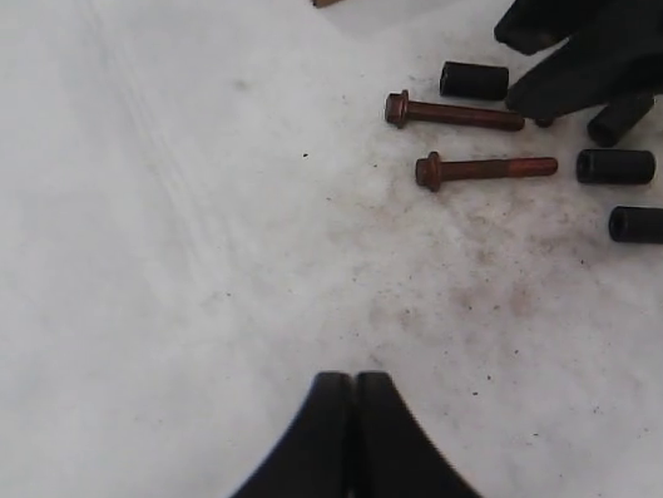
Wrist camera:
Ranking the point at (97, 4) and the point at (409, 302) by distance from the camera, which comes out farther?
point at (97, 4)
Say the depth of the bare white bench at (125, 281). (Unit: m) Number only.
0.292
I need to know if the point at (48, 329) is closer than 0.4 m to the camera. Yes or no?
Yes
Range to the point at (213, 107)? (Unit: m) Number only.
0.328
how far away is the bare white bench at (125, 281) from the point at (543, 129)
(Unit: m) Number only.
0.229
How far back from the lens is the point at (544, 69)? (Unit: m) Number only.
0.213
depth of the point at (543, 129)
(Unit: m) Number only.
0.334
